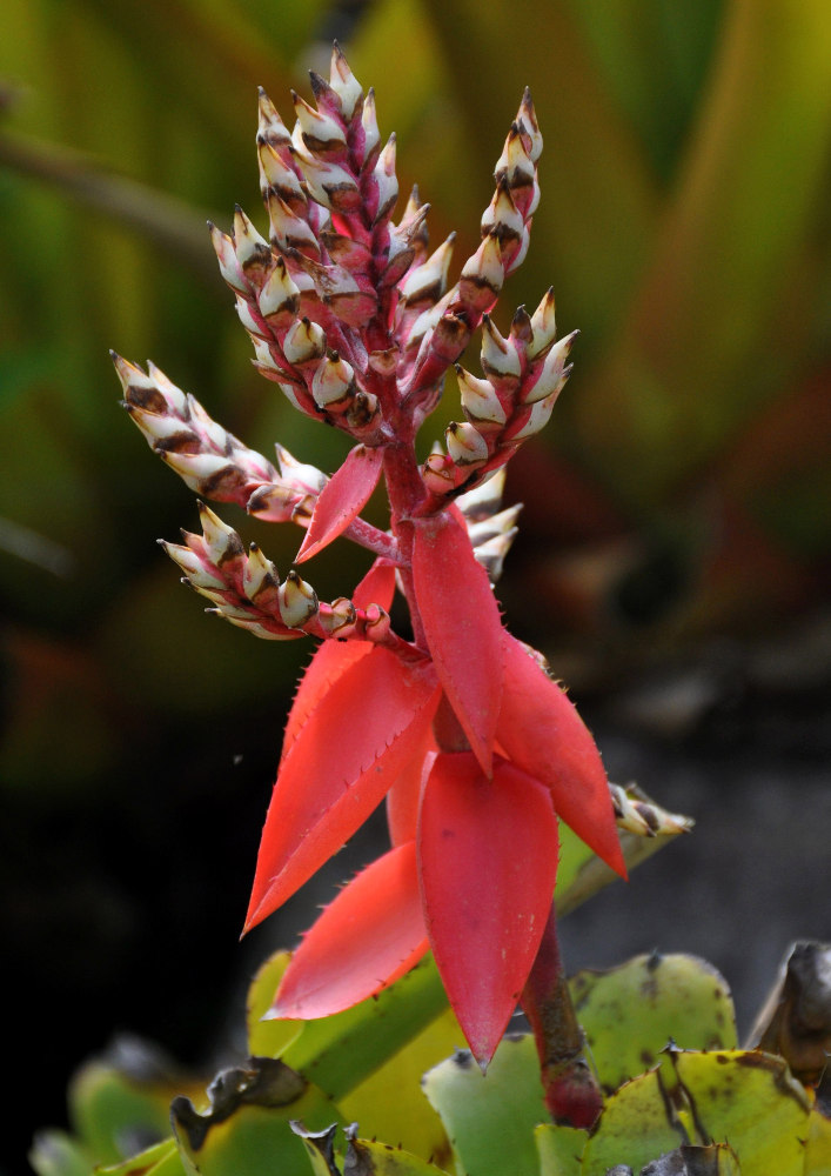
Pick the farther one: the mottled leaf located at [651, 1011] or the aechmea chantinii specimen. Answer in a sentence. The mottled leaf lies farther out.
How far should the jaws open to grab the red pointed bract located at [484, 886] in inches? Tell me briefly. Something like 1.5 inches.
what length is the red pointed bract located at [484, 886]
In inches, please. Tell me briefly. 3.6 inches, roughly.
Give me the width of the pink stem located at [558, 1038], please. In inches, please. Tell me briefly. The pink stem located at [558, 1038]: about 0.6 inches.
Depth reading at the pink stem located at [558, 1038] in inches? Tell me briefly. Somewhere near 24.0 inches.
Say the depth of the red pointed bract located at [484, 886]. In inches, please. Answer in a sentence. It's about 22.1 inches away.
